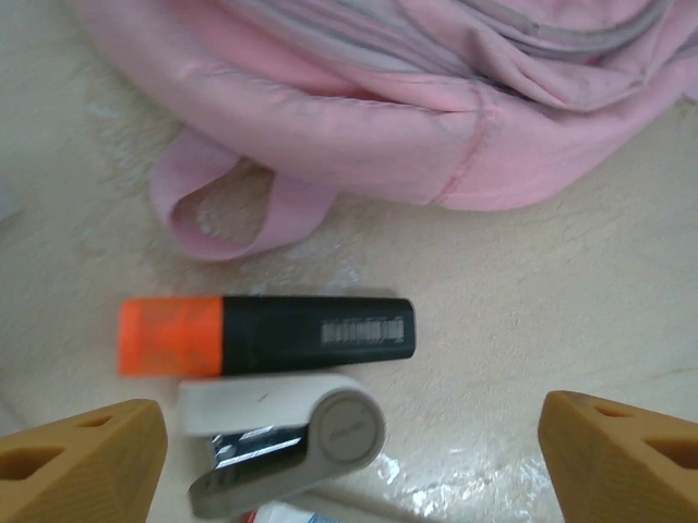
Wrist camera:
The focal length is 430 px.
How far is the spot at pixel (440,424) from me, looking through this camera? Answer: From the lens, the spot at pixel (440,424) is about 6.9 inches away.
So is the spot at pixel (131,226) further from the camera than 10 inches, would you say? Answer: no
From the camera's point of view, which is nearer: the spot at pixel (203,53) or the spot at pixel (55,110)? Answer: Between the spot at pixel (55,110) and the spot at pixel (203,53), the nearer to the camera turns out to be the spot at pixel (203,53).
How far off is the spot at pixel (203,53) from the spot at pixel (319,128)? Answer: A string stretched from the spot at pixel (319,128) to the spot at pixel (203,53) would measure 1.5 inches.
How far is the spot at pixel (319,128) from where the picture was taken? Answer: As far as I can tell, the spot at pixel (319,128) is 4.7 inches from the camera.
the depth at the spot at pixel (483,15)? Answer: The camera is separated from the spot at pixel (483,15) by 5.3 inches.
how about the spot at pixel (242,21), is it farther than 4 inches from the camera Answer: yes
